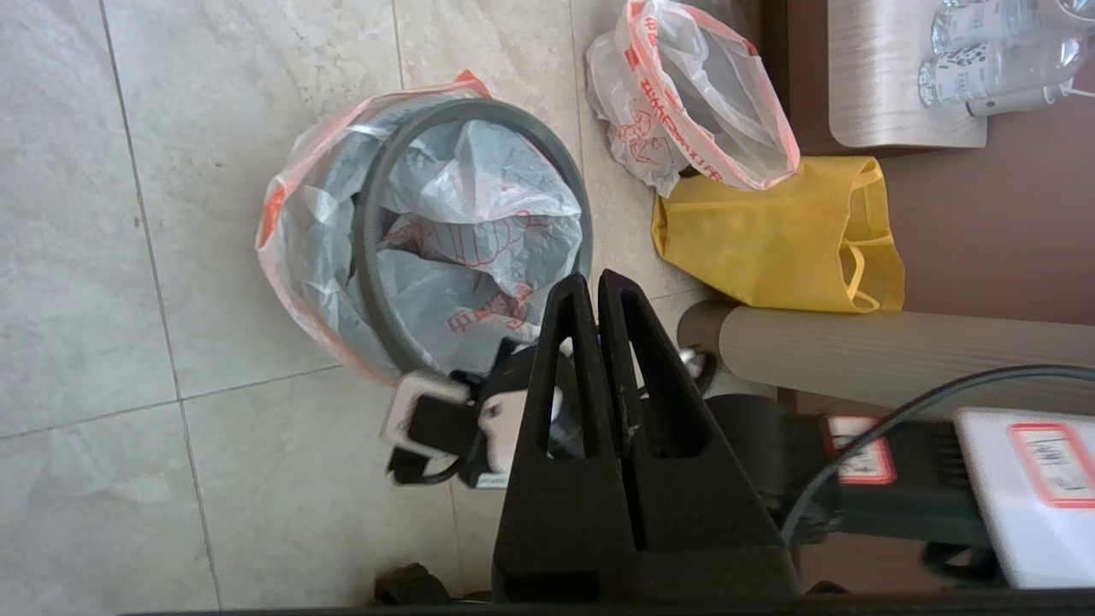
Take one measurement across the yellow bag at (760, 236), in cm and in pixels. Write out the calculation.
Real size ≈ 37.6 cm
Edge pixels: (653, 238), (892, 234)
Size in the image = √((892 - 653)² + (238 - 234)²) = 239 px
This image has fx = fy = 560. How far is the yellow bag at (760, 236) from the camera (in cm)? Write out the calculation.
Distance from the camera = focal length · real size / size in the image = 560 · 37.6 / 239 = 88.1 cm
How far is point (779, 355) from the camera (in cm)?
90.8
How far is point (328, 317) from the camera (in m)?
0.428
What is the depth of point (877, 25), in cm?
69.7
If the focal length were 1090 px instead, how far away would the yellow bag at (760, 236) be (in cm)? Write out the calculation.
Distance from the camera = focal length · real size / size in the image = 1090 · 37.6 / 239 = 171.5 cm
